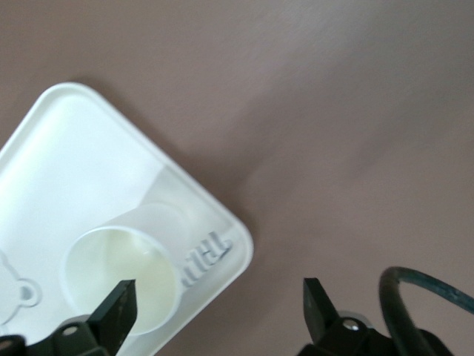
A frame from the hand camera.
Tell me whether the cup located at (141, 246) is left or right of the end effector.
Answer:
left
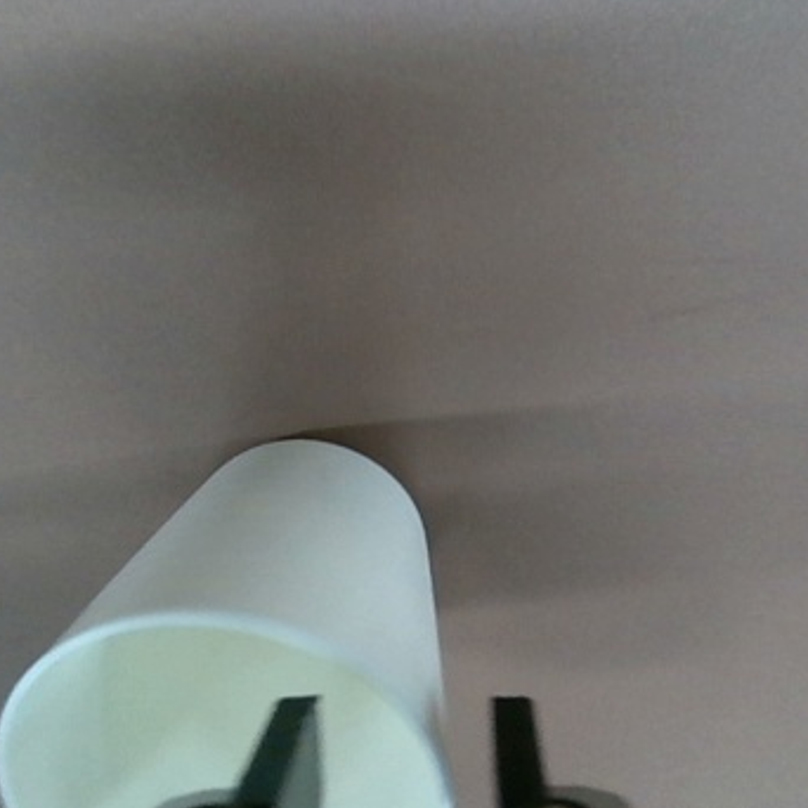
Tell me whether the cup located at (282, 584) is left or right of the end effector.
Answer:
left
